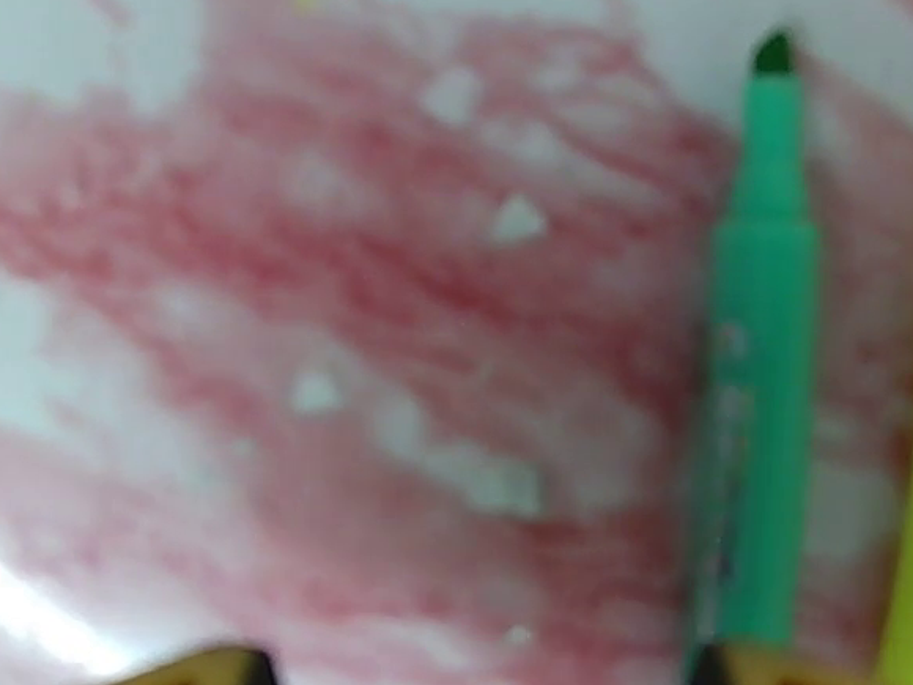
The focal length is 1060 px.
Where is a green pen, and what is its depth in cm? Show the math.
Pixel: (767, 375)
Opposite edges: (706, 351), (815, 360)
Size in pixels = sqrt((815 - 706)**2 + (360 - 351)**2) = 109 px
True size ~ 1.5 cm
Distance = focal length * true size / size in pixels = 1060 * 1.5 / 109 = 14.6 cm
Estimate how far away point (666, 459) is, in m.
0.144
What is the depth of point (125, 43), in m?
0.145
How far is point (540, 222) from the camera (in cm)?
14.6
